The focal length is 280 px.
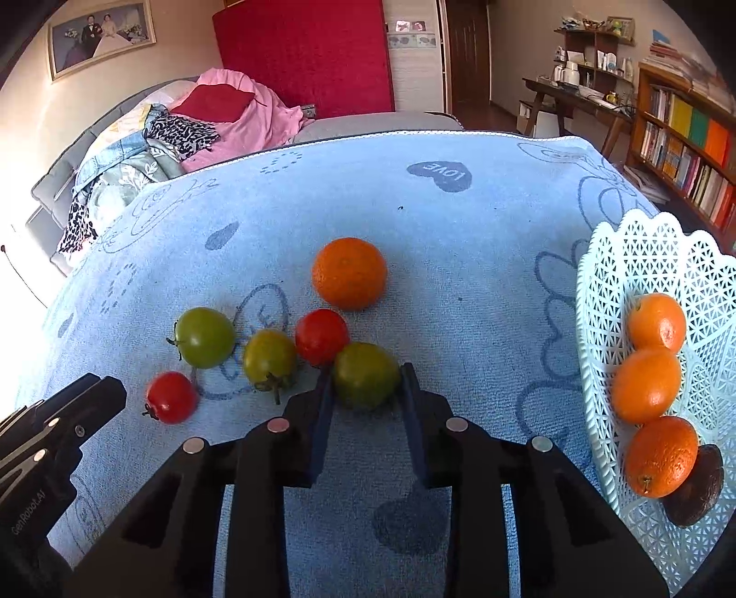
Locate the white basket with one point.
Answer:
(612, 285)

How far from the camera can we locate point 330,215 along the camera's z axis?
0.728 feet

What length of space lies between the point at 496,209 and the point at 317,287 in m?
0.155

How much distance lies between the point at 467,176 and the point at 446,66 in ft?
10.503

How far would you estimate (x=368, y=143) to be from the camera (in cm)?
34.1

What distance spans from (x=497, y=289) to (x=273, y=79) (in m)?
3.186

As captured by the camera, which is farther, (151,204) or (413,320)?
(151,204)

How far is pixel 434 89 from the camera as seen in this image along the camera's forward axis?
7.801ft

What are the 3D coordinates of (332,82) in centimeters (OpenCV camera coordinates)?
(-31.0, -214.1, 214.6)

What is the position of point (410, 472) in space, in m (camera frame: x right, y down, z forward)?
(0.019, 0.071, 0.102)

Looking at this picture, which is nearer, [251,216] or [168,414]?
[168,414]

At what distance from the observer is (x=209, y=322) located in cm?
13.1

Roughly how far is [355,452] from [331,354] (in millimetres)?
46

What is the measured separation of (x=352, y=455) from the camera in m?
0.109

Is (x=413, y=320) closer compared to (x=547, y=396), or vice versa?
(x=547, y=396)

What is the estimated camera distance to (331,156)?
0.321m

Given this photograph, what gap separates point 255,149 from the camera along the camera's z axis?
1193mm

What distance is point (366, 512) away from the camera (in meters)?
0.092

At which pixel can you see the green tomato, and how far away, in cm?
(367, 375), 10.7 cm
